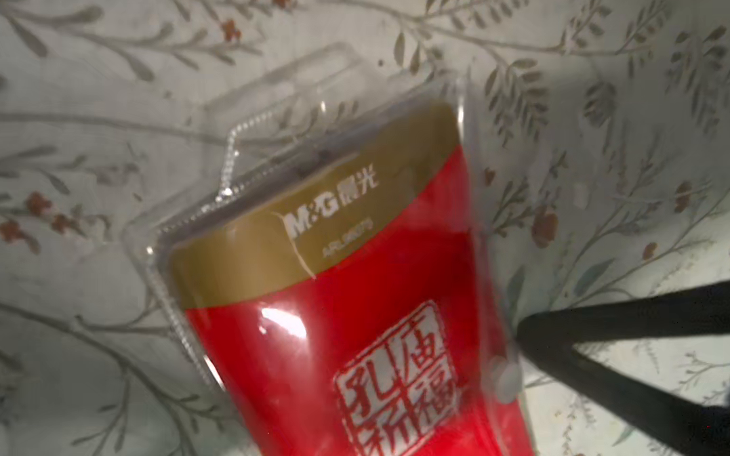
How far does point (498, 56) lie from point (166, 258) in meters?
0.10

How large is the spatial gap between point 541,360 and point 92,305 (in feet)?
0.46

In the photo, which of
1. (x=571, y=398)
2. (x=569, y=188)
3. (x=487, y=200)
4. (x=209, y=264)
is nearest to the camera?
(x=209, y=264)

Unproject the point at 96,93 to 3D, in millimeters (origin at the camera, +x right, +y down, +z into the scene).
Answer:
(-49, -23, 79)

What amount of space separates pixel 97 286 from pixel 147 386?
24 mm

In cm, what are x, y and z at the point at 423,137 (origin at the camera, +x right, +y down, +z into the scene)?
(1.3, -2.0, 11.5)

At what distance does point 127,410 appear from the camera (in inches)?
3.51

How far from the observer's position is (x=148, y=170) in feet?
0.28

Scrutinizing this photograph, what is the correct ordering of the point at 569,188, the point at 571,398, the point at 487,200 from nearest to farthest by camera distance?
1. the point at 487,200
2. the point at 569,188
3. the point at 571,398

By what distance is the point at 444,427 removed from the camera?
132 mm

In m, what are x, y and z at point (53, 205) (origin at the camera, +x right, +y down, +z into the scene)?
(-0.058, -0.004, 0.077)

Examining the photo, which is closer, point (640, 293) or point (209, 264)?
point (209, 264)

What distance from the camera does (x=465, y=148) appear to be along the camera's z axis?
0.437ft

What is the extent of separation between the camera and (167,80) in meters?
0.09

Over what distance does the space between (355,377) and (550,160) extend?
9.1 cm

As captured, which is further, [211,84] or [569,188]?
[569,188]

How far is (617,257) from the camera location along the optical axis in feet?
0.60

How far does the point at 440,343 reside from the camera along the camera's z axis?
12.7 cm

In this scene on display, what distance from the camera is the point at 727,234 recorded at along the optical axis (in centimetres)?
23.0

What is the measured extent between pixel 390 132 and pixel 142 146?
0.06m

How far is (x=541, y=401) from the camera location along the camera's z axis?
175 millimetres

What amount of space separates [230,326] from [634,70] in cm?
15.5

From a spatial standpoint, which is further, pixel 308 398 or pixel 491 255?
pixel 491 255
